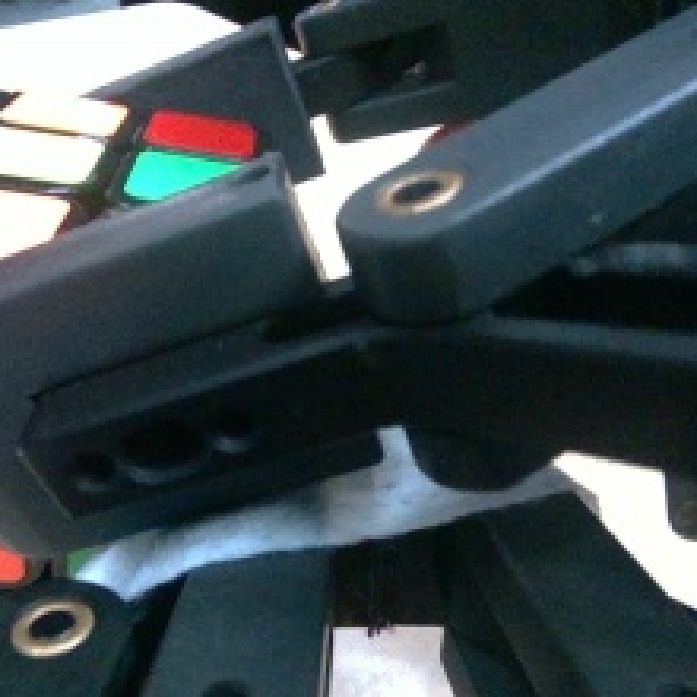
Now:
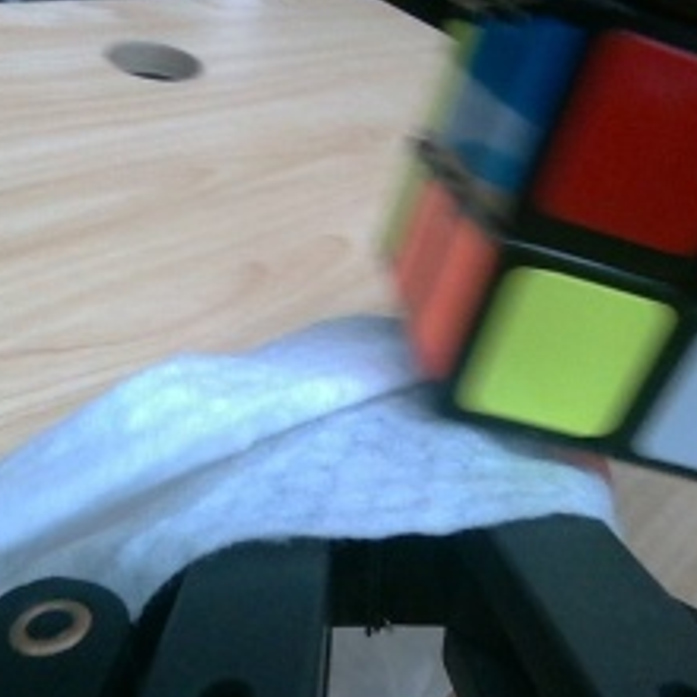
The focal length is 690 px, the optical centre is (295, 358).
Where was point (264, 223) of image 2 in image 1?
hidden
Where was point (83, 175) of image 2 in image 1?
out of view
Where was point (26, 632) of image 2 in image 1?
on the gripper
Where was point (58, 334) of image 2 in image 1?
out of view
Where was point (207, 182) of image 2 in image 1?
out of view
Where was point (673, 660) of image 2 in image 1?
on the gripper
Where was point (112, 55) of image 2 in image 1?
out of view
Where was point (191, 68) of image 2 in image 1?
out of view
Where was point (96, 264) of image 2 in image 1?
out of view
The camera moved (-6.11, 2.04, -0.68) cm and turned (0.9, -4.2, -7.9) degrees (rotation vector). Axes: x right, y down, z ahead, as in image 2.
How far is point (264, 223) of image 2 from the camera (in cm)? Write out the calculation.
In image 1: hidden, so can't triangulate
Estimated depth ~ 27.3 cm
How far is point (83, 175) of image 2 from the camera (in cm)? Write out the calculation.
In image 1: out of view, so can't triangulate
Estimated depth ~ 27.1 cm
